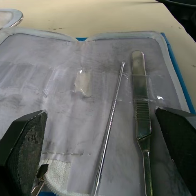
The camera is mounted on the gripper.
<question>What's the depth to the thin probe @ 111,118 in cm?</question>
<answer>10.2 centimetres</answer>
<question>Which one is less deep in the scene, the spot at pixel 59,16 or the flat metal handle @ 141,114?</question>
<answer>the flat metal handle @ 141,114</answer>
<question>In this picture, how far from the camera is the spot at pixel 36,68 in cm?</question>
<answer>14.1 centimetres</answer>
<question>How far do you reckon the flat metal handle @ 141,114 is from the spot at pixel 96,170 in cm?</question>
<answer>4.5 centimetres</answer>
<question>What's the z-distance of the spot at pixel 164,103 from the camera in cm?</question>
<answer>11.2 centimetres</answer>
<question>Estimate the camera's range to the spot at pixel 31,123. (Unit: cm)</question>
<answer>7.3 centimetres</answer>
